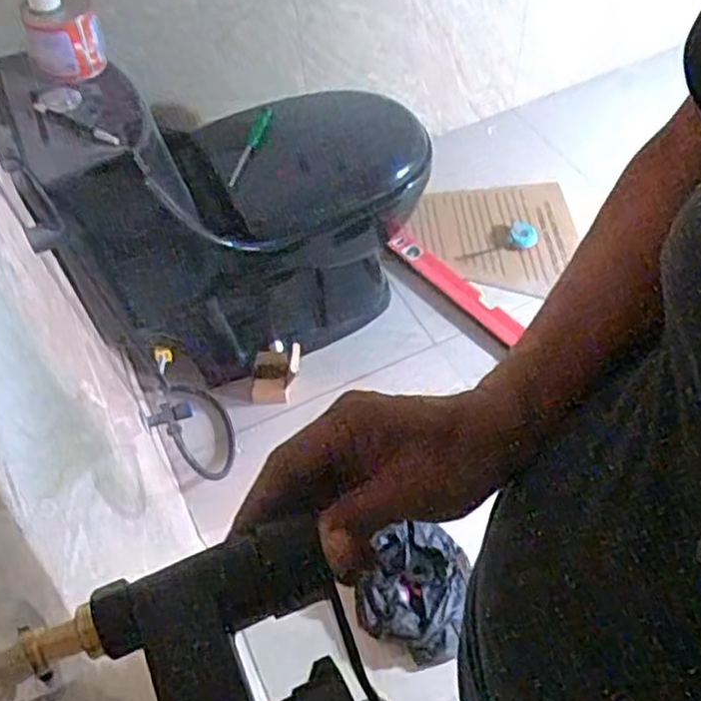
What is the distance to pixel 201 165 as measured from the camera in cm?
115.2

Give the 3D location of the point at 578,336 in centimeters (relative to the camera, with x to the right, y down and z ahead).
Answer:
(12.5, -0.8, 39.1)

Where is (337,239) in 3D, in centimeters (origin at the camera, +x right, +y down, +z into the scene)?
(-2.4, -20.0, 127.6)

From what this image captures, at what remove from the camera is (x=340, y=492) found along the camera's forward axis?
355 mm

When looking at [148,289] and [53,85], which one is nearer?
[53,85]

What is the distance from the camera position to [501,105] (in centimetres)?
191.7

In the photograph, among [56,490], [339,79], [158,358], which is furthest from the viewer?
[339,79]

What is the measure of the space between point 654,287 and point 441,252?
127.2cm

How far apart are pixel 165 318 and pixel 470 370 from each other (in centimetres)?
62.0

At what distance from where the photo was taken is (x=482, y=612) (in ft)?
1.276

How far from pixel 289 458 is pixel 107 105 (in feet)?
2.769

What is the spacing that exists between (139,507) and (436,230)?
0.880m

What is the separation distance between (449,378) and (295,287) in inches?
14.71

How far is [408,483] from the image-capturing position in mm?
363

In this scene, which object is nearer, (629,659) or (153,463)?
(629,659)

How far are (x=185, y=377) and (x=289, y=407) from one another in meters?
0.221

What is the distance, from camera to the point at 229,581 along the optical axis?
0.338 meters

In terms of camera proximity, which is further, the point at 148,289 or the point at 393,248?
the point at 393,248

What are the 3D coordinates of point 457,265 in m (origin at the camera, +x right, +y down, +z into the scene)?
(0.246, -0.196, 1.634)

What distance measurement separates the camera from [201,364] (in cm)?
137.0

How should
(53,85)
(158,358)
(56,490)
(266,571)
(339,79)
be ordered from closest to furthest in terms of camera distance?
(266,571) < (56,490) < (53,85) < (158,358) < (339,79)

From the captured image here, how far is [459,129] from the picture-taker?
74.44 inches

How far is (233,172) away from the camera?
1.189m
